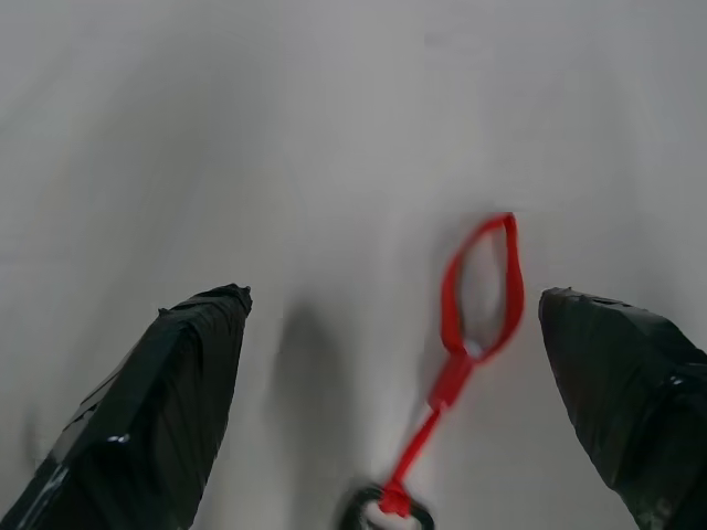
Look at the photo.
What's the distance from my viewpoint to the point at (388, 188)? Looking through the camera, the point at (388, 188) is about 146 mm away.
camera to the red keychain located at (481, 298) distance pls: From the lens, the red keychain located at (481, 298) is about 126 mm away.
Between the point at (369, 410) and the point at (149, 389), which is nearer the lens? Out of the point at (149, 389) and the point at (369, 410), closest to the camera is the point at (149, 389).
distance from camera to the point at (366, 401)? The point at (366, 401) appears at a camera distance of 115 mm.
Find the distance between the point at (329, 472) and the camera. The picture puts the point at (329, 472) at a depth of 108 mm.
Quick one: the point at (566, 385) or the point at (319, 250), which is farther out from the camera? Out of the point at (319, 250) and the point at (566, 385), the one further from the camera is the point at (319, 250).
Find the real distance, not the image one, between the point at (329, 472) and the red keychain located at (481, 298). The straight-line distance between the point at (329, 472) and the red keychain located at (481, 298) is 63 mm.
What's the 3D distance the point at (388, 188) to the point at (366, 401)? The point at (388, 188) and the point at (366, 401) are 70 mm apart.
